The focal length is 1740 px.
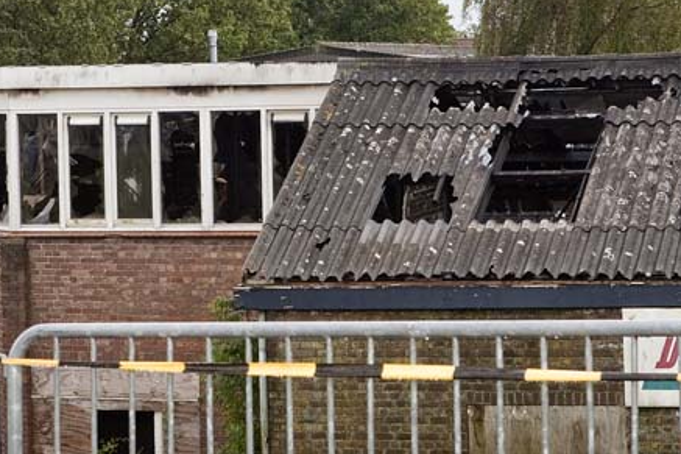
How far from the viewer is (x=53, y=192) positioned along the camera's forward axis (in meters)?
17.7

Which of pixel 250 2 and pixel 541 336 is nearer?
pixel 541 336

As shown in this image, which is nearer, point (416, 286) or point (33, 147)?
point (416, 286)

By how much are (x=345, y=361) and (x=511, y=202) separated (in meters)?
3.09

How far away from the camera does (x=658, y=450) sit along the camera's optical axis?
1318 cm

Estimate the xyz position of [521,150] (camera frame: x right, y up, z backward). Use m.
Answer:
(1.62, 0.69, -15.76)

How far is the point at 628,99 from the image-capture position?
1556cm

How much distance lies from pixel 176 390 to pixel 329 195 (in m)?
3.34

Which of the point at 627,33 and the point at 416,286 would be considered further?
the point at 627,33

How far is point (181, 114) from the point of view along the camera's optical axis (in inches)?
681

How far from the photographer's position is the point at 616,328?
726 cm

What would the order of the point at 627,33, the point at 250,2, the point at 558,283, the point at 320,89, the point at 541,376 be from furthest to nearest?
the point at 250,2, the point at 627,33, the point at 320,89, the point at 558,283, the point at 541,376

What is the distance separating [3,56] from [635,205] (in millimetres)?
36299

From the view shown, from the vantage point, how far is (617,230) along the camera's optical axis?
13.7 m

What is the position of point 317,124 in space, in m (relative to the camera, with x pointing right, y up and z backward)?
(-0.21, 0.91, -15.40)

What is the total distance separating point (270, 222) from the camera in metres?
14.4

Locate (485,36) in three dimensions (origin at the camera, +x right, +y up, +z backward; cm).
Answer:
(330, 433, -3979)

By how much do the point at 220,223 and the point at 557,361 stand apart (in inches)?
201

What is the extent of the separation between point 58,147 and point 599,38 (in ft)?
77.9

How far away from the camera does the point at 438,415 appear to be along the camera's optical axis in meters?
13.5

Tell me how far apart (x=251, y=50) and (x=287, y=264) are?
142 feet

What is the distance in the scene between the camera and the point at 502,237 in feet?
45.5

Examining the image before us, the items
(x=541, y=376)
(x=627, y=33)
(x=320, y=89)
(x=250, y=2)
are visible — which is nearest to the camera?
(x=541, y=376)
